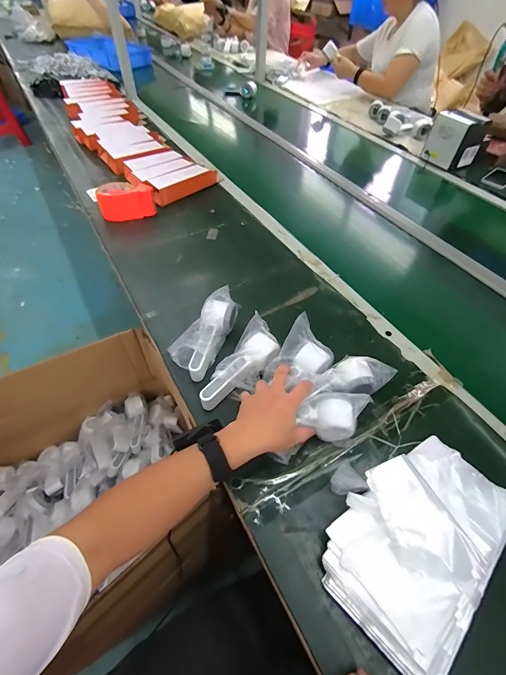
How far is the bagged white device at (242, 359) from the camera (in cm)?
55.5
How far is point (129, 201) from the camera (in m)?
0.850
